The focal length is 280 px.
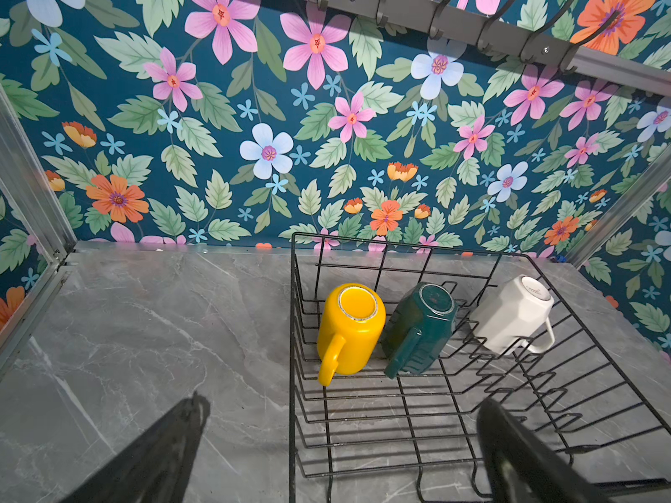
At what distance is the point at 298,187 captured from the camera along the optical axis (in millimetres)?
530

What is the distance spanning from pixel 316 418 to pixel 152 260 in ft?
1.236

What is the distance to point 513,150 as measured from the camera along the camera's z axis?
1.829 ft

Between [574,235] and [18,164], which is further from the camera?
[574,235]

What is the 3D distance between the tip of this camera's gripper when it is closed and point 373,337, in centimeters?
26.5

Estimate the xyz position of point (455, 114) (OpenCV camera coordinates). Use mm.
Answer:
(210, -225, 493)

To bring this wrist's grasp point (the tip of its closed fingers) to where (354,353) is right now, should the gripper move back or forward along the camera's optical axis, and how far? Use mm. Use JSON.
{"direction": "forward", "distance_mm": 266}

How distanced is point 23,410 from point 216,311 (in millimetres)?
223

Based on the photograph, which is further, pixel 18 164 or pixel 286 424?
pixel 18 164

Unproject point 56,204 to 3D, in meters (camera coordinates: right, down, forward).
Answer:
(-0.465, -0.073, 0.476)

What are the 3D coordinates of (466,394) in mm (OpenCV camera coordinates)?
(201, 207, 428)

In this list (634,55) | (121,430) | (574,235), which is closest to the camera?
(121,430)

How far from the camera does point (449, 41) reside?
0.420 m

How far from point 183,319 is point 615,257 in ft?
3.260

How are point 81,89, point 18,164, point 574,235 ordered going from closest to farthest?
point 81,89 → point 18,164 → point 574,235

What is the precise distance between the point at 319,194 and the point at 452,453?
438mm

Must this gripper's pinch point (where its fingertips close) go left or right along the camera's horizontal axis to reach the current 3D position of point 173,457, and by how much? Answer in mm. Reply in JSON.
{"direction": "left", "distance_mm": 46}

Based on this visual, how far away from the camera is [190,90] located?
406mm

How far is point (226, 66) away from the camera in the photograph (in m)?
0.395

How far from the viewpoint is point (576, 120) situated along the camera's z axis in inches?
21.14

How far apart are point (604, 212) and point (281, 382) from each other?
865mm

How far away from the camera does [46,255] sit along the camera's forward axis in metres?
0.498

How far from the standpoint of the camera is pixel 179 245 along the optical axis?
0.543 m

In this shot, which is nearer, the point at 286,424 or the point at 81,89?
the point at 286,424

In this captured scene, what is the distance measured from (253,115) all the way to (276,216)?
0.179 metres

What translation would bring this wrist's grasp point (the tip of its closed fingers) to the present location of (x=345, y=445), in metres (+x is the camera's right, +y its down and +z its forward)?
(0.012, 0.175, 0.254)

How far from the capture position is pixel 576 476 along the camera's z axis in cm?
6.0
